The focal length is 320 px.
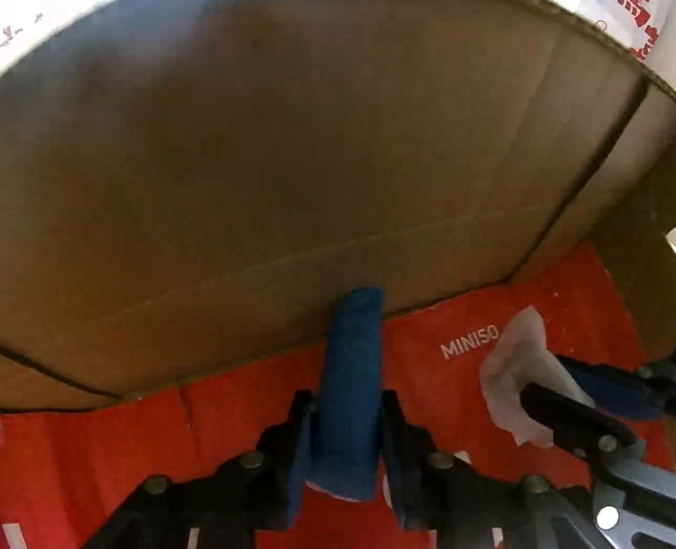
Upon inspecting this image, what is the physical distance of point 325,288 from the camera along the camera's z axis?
102 mm

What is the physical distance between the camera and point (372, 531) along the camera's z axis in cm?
10.1

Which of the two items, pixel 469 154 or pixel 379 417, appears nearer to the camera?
pixel 469 154

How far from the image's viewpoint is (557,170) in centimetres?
8.0

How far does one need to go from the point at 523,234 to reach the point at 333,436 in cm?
10.8

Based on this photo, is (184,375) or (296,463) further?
(184,375)

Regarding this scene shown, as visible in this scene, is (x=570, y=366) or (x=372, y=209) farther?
(x=570, y=366)

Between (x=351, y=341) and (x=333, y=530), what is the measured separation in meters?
0.082

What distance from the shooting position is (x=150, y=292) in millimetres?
70

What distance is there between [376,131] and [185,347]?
9.3 centimetres

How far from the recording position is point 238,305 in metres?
0.093

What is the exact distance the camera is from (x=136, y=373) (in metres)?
0.105

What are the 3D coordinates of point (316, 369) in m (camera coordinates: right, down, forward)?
(-0.010, 0.041, 0.136)

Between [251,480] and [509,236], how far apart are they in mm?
121

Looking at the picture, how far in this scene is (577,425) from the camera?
0.278 ft

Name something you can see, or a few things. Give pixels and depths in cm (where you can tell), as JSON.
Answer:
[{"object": "rolled dark blue cloth", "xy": [353, 373], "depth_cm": 10.7}, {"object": "brown corrugated cardboard box", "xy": [239, 164], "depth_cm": 5.0}, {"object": "red printed bag", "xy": [82, 453]}]

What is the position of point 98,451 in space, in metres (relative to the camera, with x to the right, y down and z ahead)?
(-0.118, 0.080, 0.106)

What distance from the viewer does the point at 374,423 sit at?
0.099 meters
